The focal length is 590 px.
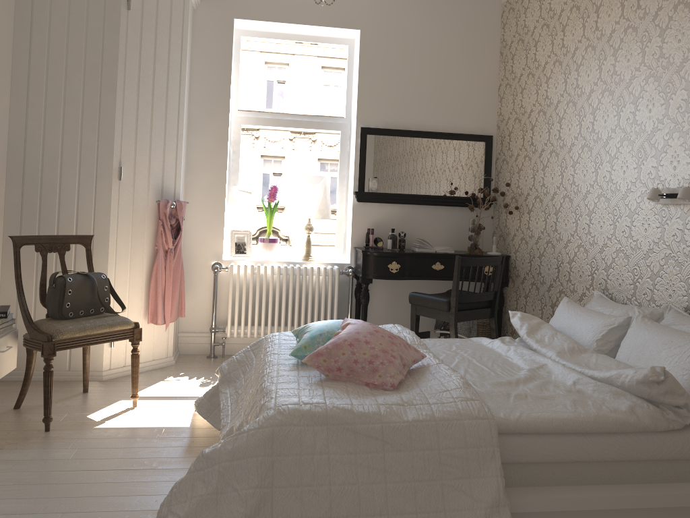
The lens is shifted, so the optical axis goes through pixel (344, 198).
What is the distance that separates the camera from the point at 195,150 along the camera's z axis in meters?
4.35

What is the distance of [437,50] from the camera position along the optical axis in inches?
182

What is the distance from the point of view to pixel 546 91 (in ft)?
12.8

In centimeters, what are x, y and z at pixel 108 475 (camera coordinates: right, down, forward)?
(-95, 111, 238)

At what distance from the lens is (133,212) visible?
3.77 meters

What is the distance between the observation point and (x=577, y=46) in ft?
11.6

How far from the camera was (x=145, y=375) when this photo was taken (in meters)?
3.77

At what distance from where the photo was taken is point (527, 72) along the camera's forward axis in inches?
166

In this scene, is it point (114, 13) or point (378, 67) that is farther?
point (378, 67)

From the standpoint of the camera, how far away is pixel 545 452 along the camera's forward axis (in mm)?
1867

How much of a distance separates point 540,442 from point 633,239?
57.6 inches

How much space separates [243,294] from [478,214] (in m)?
1.91

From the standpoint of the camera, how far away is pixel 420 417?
1.79 m

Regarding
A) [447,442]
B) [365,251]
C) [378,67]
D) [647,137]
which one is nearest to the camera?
[447,442]

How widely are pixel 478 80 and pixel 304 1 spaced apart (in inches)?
58.3

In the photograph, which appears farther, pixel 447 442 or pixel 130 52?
pixel 130 52

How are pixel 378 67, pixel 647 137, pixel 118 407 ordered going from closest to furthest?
pixel 647 137 → pixel 118 407 → pixel 378 67

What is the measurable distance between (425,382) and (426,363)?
0.79 feet

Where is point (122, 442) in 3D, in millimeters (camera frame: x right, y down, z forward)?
(-1013, 1111, 2713)

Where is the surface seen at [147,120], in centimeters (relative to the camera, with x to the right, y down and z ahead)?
(-127, -51, 383)

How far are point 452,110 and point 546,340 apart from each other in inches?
92.2

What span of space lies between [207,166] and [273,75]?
36.9 inches
